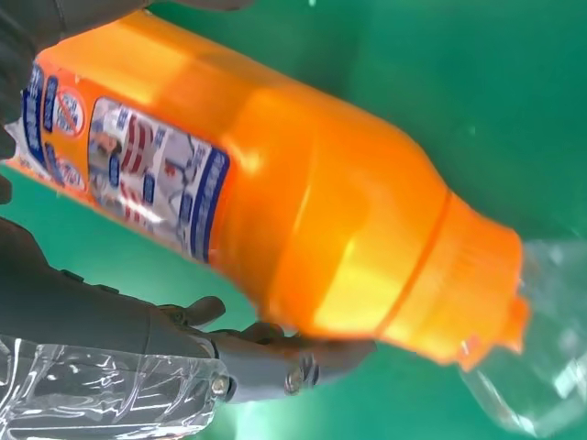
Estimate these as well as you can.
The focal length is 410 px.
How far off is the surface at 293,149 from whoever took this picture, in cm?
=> 13.0
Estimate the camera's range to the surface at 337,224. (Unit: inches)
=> 5.0
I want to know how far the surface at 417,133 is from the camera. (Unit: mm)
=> 182
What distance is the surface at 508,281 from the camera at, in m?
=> 0.138
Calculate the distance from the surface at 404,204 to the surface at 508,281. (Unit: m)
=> 0.046
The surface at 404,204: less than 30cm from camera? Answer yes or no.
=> yes
